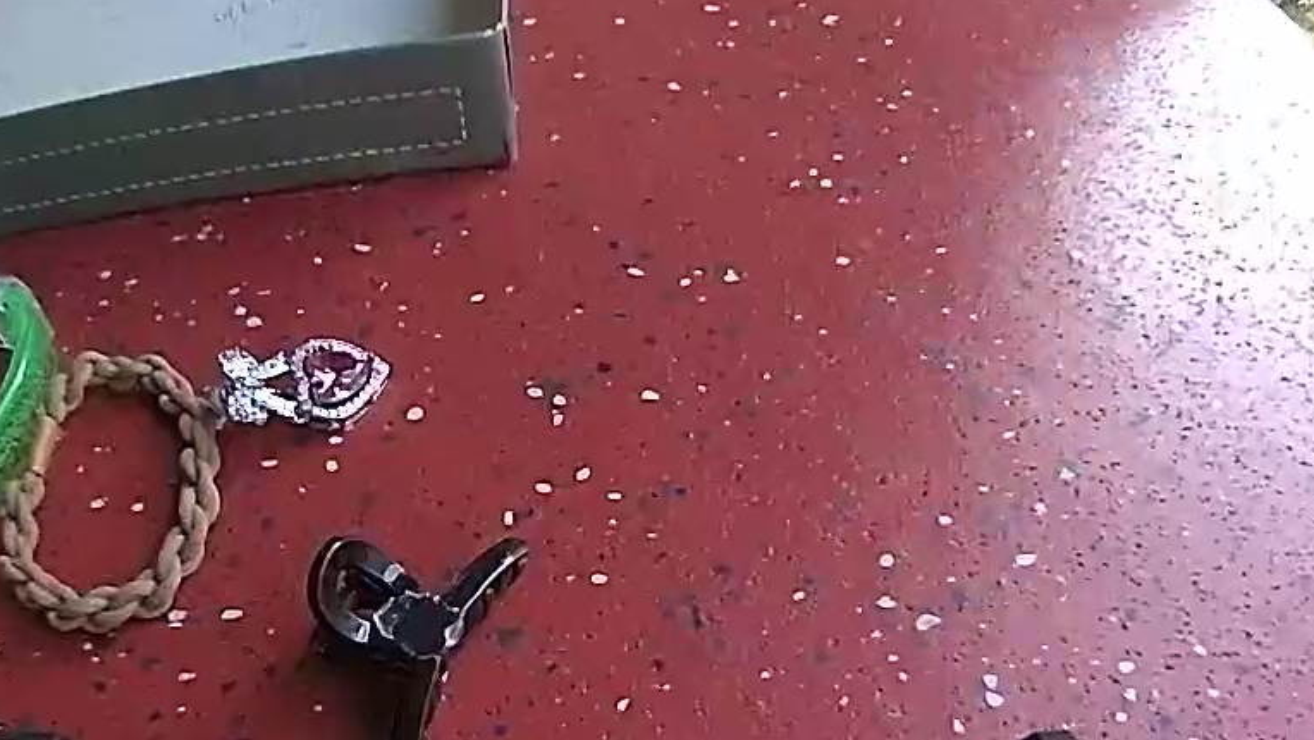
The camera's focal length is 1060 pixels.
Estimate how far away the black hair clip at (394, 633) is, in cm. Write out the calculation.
Actual size ≈ 2.3 cm
Opposite edges: (309, 592), (450, 660)
Size in the image = √((450 - 309)² + (660 - 592)²) = 157 px
Depth = focal length × actual size / size in the image = 1060 × 2.3 / 157 = 15.5 cm
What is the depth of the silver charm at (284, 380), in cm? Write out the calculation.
Actual size ≈ 3.0 cm
Opposite edges: (225, 379), (384, 384)
Size in the image = √((384 - 225)² + (384 - 379)²) = 159 px
Depth = focal length × actual size / size in the image = 1060 × 3.0 / 159 = 20.0 cm
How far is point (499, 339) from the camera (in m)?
0.21
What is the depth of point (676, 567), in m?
0.17
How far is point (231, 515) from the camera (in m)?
0.19
